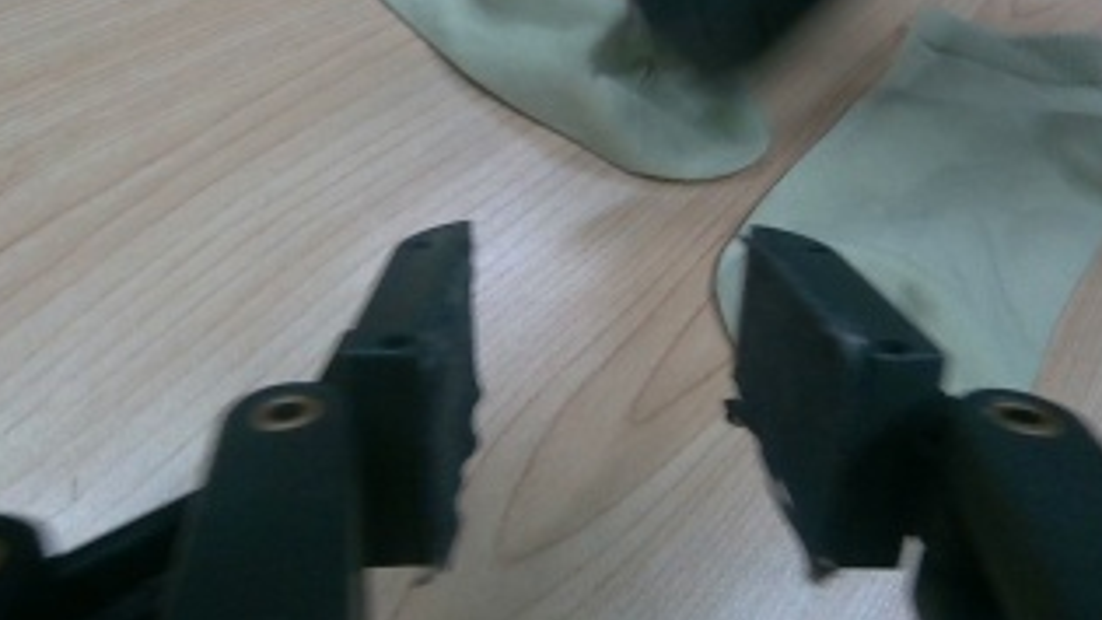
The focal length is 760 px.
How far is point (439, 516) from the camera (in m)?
0.078
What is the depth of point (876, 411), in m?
0.072
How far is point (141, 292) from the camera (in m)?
0.158
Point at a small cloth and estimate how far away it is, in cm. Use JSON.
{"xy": [967, 183], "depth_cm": 21.9}
